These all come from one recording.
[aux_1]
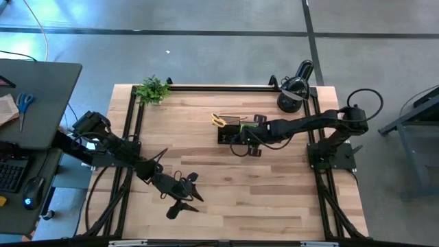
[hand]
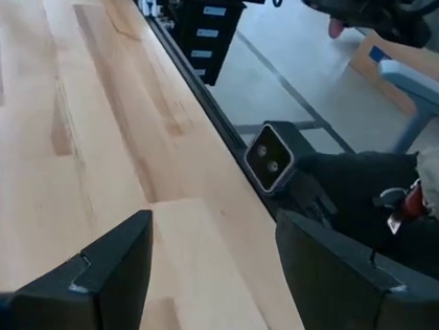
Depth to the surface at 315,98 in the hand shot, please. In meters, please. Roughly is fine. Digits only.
2.50

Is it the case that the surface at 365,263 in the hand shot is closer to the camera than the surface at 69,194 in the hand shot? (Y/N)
Y

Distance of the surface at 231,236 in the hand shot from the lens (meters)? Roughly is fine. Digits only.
0.25

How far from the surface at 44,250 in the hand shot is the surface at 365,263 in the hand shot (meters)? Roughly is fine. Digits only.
0.19

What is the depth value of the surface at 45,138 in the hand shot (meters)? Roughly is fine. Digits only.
0.26

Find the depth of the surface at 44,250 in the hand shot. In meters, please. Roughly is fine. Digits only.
0.20

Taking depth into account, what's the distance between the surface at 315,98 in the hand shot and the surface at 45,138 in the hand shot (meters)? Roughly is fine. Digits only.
2.43

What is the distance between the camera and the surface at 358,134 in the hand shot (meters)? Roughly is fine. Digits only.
2.31

